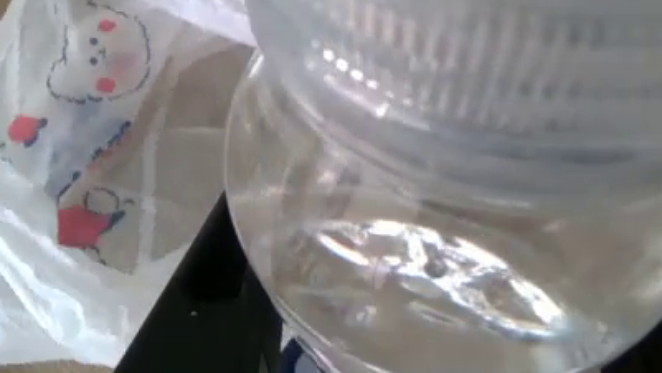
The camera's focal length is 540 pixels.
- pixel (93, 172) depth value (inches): 16
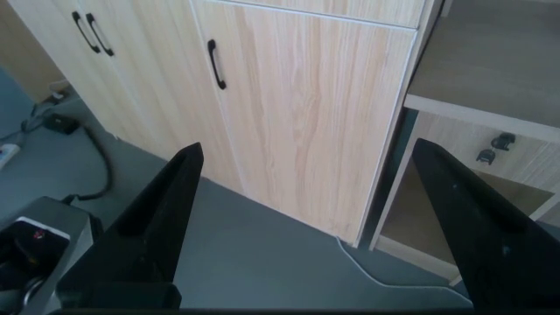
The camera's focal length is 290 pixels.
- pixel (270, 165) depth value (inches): 33
